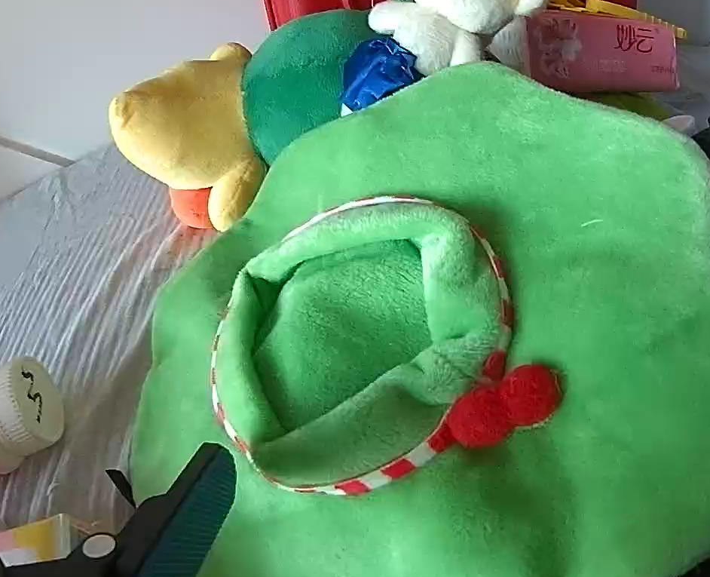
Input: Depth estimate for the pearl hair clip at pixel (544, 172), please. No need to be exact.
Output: no pearl hair clip in view
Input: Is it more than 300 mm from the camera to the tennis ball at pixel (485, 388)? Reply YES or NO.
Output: no tennis ball visible
